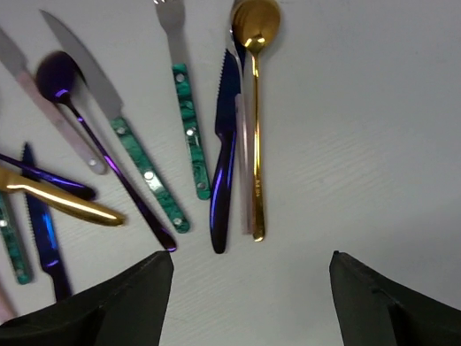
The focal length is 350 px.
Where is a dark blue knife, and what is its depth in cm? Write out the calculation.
Location: (226, 123)
Endpoints: (216, 252), (231, 54)
Apparent span = sqrt((231 - 216)**2 + (252 - 54)**2) = 199 px
Real span ~ 16.6 cm
Distance from the camera = focal length * real span / apparent span = 350 * 16.6 / 199 = 29.2 cm
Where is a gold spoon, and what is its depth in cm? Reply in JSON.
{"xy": [257, 18], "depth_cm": 28.1}
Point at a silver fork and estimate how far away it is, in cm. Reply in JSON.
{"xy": [168, 22], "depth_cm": 29.6}
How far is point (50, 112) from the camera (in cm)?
30.1
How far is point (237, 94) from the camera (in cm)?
29.1
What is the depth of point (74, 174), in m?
0.306
